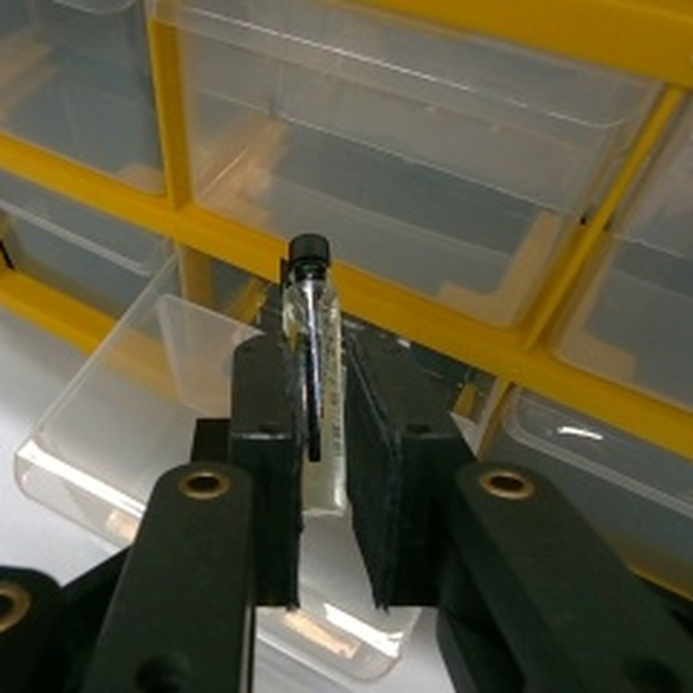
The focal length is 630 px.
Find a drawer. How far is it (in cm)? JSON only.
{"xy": [405, 137], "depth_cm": 15.5}
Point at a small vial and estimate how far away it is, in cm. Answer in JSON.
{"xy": [310, 298], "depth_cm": 9.6}
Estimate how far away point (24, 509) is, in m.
0.275
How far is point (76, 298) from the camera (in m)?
0.311
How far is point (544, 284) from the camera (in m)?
0.163
